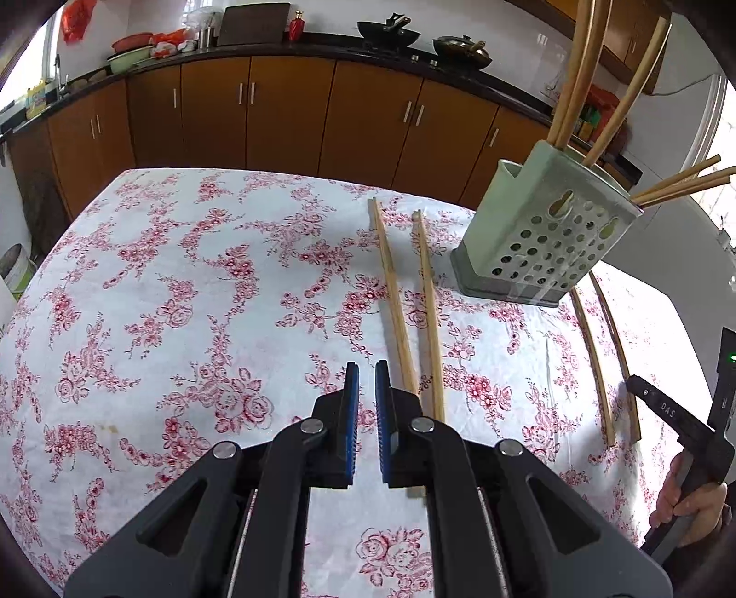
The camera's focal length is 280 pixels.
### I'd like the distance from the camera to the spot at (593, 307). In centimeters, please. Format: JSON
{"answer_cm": 28.0}

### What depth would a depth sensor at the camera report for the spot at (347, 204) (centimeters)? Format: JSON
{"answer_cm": 27.2}

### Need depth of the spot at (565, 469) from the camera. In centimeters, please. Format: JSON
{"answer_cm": 14.3}

